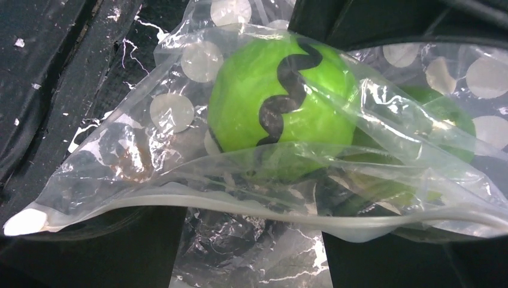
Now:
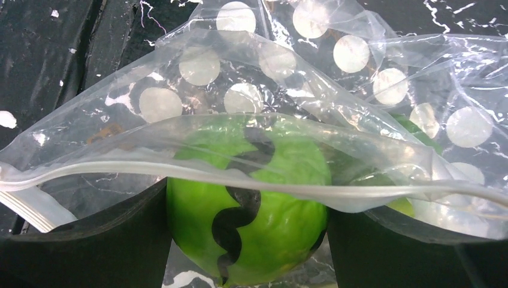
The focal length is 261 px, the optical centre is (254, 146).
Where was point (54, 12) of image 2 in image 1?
[19, 41]
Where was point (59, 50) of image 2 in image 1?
[18, 84]
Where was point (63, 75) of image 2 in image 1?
[21, 112]
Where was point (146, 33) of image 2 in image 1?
[126, 74]
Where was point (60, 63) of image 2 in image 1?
[19, 99]
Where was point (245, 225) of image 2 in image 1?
moved
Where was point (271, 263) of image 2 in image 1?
moved
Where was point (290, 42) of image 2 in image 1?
hidden
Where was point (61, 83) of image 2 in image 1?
[16, 122]
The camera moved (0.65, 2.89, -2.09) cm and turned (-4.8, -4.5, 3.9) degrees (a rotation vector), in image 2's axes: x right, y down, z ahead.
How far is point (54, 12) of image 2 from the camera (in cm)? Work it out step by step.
Match in image 1: (19, 41)
Lens distortion: small
With the camera's turn undone = (19, 41) rotated by (4.8, 4.5, -3.9) degrees = (40, 38)
Disparity in y = 38 - 12 = 26 px
Pixels from centre = 38 - 146 = -108 px
Depth = (focal length * move down - pixels from centre * move ahead) / disparity = (261 * 2.89 - (-108) * (-2.09)) / 26 = (754.29 - 225.72) / 26 = 528.57 / 26 = 20.3 cm
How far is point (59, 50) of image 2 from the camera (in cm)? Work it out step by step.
Match in image 1: (18, 84)
Lens distortion: small
With the camera's turn undone = (18, 84) rotated by (4.8, 4.5, -3.9) degrees = (45, 80)
Disparity in y = 80 - 50 = 30 px
Pixels from centre = 80 - 146 = -66 px
Depth = (focal length * move down - pixels from centre * move ahead) / disparity = (261 * 2.89 - (-66) * (-2.09)) / 30 = (754.29 - 137.94) / 30 = 616.35 / 30 = 20.5 cm
